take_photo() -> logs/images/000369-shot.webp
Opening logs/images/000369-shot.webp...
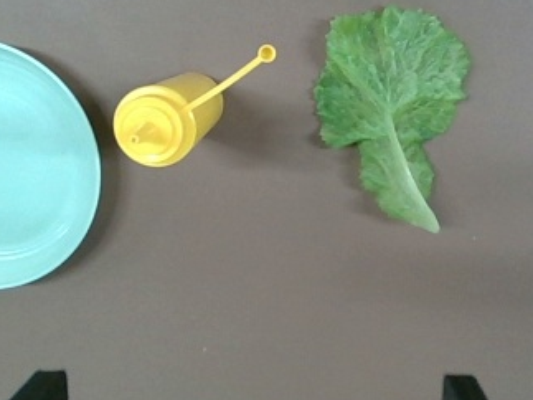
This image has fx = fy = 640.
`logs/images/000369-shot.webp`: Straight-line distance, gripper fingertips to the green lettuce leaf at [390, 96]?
roughly 0.338 m

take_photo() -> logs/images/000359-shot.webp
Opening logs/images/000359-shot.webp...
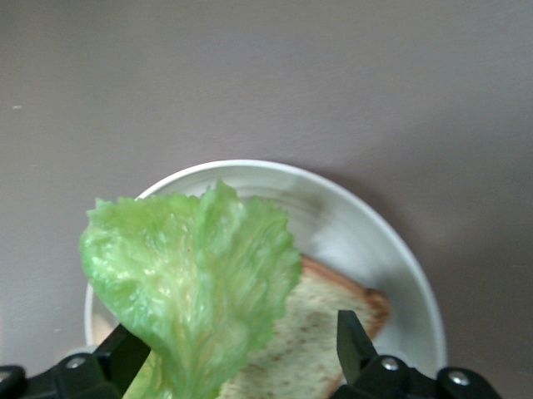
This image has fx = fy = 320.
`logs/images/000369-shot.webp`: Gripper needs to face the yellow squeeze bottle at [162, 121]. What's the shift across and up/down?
That's 0.065 m to the left and 0.057 m up.

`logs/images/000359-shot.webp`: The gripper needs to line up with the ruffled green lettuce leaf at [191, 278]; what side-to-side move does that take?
0.018 m to the left.

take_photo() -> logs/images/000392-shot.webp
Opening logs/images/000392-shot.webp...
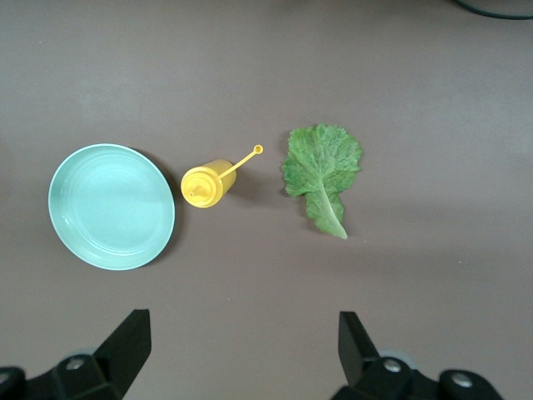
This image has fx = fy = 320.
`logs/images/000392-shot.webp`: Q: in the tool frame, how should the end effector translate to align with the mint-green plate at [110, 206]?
0.235 m to the left and 0.012 m up in the gripper frame.

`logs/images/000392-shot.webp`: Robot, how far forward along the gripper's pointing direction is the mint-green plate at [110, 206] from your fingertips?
Roughly 0.351 m ahead of the tips.

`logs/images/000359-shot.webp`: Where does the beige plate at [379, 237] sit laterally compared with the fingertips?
That's 0.069 m to the right.

